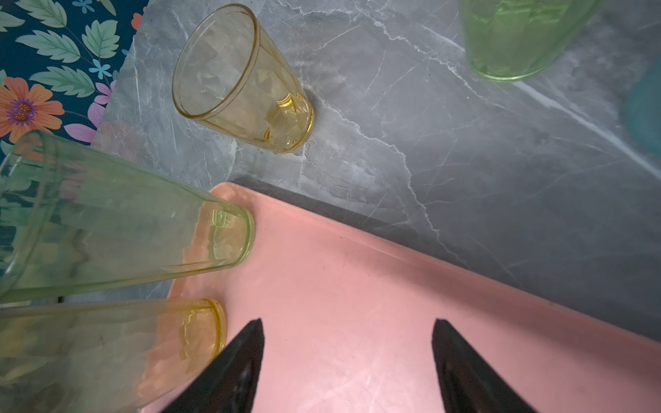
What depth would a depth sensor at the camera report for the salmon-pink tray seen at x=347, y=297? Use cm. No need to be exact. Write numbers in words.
eighteen centimetres
